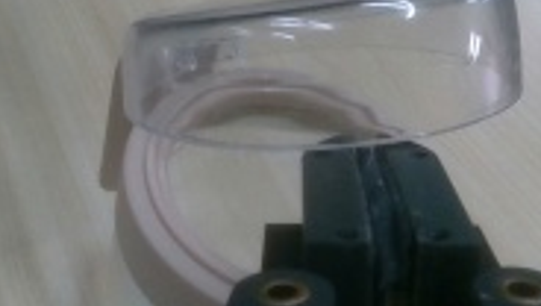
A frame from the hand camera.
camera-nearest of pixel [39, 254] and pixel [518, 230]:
Pixel [39, 254].
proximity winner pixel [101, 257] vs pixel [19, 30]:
Pixel [101, 257].
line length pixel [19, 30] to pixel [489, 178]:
240 millimetres.
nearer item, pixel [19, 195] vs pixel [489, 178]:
Pixel [19, 195].
